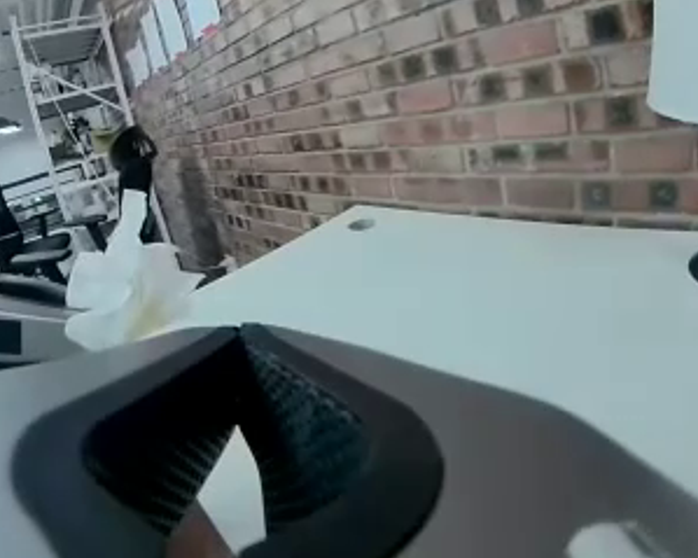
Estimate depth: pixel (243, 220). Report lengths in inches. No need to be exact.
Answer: 53 in
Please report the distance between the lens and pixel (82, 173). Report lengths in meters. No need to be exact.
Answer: 1.88 m
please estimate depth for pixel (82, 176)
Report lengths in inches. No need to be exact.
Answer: 75 in
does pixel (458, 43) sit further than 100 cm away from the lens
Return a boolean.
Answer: false
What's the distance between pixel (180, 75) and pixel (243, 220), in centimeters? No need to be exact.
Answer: 68 cm
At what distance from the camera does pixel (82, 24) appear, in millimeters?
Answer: 1382 mm
